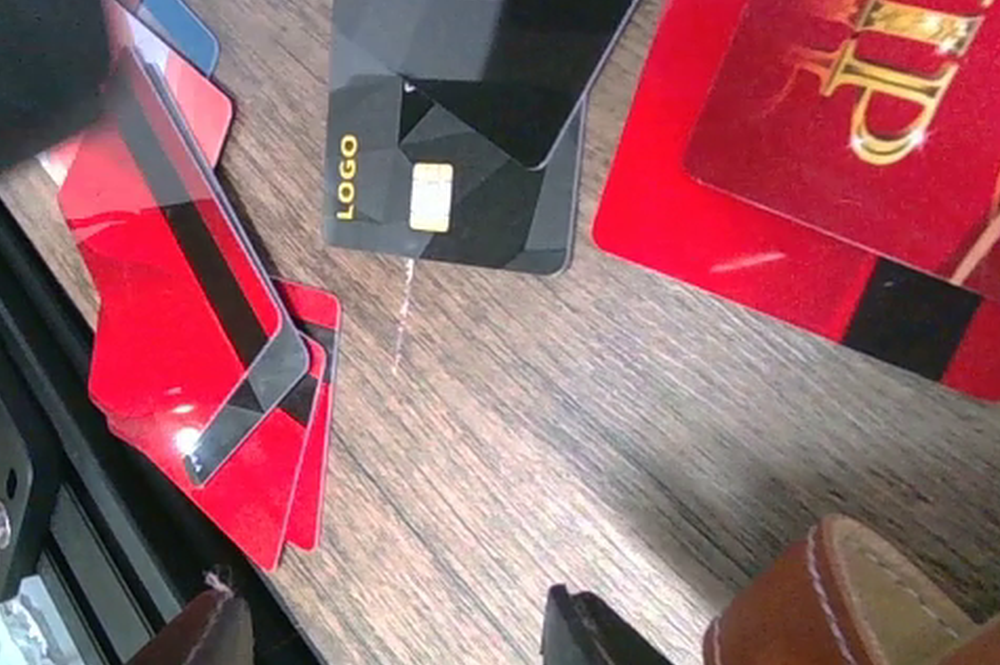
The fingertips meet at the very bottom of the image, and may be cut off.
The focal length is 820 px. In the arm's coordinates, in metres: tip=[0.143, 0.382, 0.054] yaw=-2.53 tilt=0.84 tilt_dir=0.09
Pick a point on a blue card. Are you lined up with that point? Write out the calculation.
Blue card: pixel (165, 13)
Where the gripper would land, going straight down: (581, 561)
Offset right in the image ≈ -0.105 m
Offset up in the image ≈ 0.104 m
Image right, in the arm's axes = (cos(yaw), sin(yaw)) = (cos(-2.53), sin(-2.53)) = (-0.819, -0.574)
Image up, in the arm's axes = (-sin(yaw), cos(yaw)) = (0.574, -0.819)
Move = offset right × image right + offset up × image up = -0.105 × (-0.819, -0.574) + 0.104 × (0.574, -0.819) = (0.146, -0.025) m
Target = tip + move = (0.143, 0.382) + (0.146, -0.025) = (0.289, 0.357) m
Length of the move = √(0.146² + (-0.025)²) = 0.148 m
Lined up (within 0.02 m)? 0.148 ≥ 0.02, so no
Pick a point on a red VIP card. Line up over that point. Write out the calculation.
Red VIP card: pixel (670, 224)
Where the gripper would land, going straight down: (581, 561)
Offset right in the image ≈ 0.014 m
Offset up in the image ≈ 0.049 m
Image right, in the arm's axes = (cos(yaw), sin(yaw)) = (cos(-2.53), sin(-2.53)) = (-0.819, -0.574)
Image up, in the arm's axes = (-sin(yaw), cos(yaw)) = (0.574, -0.819)
Move = offset right × image right + offset up × image up = 0.014 × (-0.819, -0.574) + 0.049 × (0.574, -0.819) = (0.017, -0.048) m
Target = tip + move = (0.143, 0.382) + (0.017, -0.048) = (0.160, 0.334) m
Length of the move = √(0.017² + (-0.048)²) = 0.051 m
Lined up before the move (within 0.02 m)? 0.051 ≥ 0.02, so no
